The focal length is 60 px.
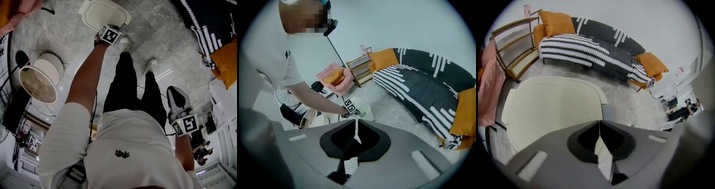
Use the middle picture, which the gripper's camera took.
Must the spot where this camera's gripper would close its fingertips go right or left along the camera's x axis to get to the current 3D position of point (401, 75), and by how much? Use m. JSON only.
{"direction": "right", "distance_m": 0.611}

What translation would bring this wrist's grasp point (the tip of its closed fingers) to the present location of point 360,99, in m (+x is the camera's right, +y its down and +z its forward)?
(0.041, 0.032, 0.575)

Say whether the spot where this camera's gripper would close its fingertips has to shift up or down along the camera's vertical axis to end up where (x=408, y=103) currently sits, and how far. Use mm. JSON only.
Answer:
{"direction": "down", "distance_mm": 71}

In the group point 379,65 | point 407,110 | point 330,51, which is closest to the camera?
point 407,110

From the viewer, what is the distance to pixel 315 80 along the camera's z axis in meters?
1.56

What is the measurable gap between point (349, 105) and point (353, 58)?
4.248 ft

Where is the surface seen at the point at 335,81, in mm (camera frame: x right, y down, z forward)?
(-461, -247, 1136)

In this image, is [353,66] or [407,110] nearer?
[407,110]

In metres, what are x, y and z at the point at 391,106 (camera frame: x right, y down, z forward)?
(0.547, 0.232, 0.813)

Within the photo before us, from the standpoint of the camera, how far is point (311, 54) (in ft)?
3.69

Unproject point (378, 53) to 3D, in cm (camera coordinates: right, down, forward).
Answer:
(38.1, -71.3, 86.9)

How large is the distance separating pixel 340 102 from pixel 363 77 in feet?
2.96

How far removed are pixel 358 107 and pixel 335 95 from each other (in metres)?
1.38

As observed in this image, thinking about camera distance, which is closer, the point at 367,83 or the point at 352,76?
the point at 352,76

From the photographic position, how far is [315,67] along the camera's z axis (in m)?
1.37

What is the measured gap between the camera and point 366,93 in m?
1.25

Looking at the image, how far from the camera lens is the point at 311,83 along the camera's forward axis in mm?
1560

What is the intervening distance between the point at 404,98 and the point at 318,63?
2095mm

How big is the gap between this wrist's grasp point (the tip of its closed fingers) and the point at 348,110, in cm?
31.3

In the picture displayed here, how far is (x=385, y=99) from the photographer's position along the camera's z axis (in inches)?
37.60

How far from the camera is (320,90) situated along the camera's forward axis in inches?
62.07

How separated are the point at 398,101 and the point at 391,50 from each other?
0.97m

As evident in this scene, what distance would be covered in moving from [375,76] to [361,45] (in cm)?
83.0

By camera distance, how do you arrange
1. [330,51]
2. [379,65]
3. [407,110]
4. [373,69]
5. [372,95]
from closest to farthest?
[407,110] < [379,65] < [373,69] < [372,95] < [330,51]

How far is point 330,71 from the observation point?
1354 mm

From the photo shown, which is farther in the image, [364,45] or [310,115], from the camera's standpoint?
[364,45]

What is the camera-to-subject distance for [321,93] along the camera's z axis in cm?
164.7
